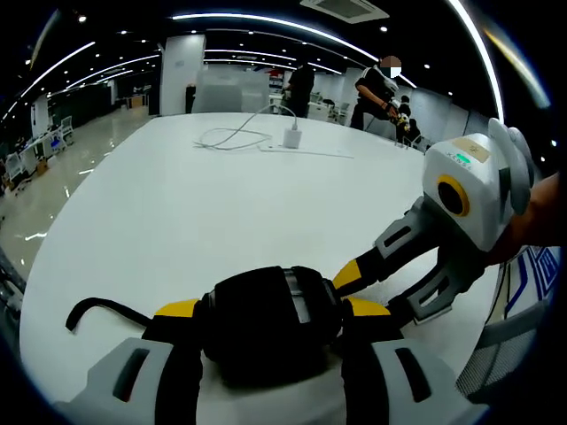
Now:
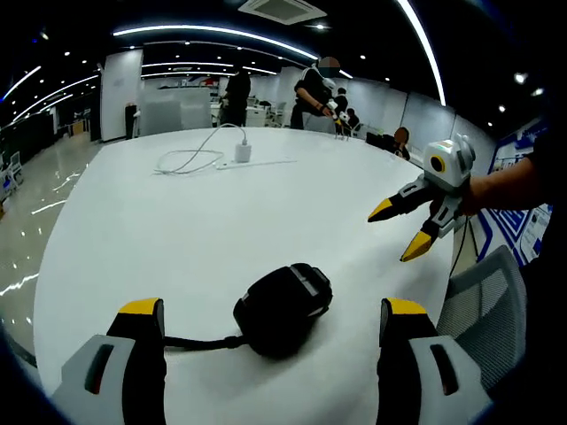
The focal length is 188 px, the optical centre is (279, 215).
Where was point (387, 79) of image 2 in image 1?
[450, 93]
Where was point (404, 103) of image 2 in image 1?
[465, 121]
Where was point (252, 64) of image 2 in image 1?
[317, 60]
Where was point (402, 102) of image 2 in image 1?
[464, 120]
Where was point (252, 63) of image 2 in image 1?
[318, 60]
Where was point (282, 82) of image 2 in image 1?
[346, 83]
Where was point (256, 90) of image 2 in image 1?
[320, 88]
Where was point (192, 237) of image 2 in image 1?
[208, 212]
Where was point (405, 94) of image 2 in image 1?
[466, 112]
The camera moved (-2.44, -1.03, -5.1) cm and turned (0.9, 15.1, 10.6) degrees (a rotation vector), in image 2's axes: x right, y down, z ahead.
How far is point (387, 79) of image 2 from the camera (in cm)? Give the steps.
In image 1: (450, 93)
Lens distortion: too large to triangulate
Depth ≈ 373.1 cm
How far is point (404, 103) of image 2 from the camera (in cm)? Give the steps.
In image 1: (465, 121)
Lens distortion: too large to triangulate
Depth ≈ 377.4 cm
